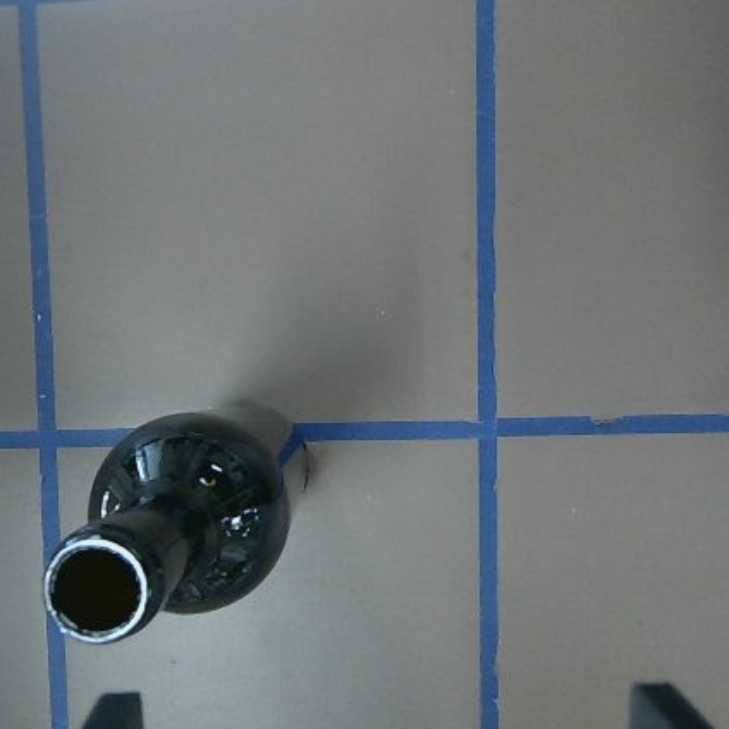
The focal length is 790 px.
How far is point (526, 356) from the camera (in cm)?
42.2
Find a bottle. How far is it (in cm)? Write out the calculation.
Position in the image: (189, 497)
Edge pixels: (142, 425), (202, 610)
Size in pixels = √((202 - 142)² + (610 - 425)²) = 194 px
Actual size ≈ 6.8 cm
Distance = focal length · actual size / size in pixels = 790 · 6.8 / 194 = 27.7 cm
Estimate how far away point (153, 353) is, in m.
0.43
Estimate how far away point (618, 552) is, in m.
0.43
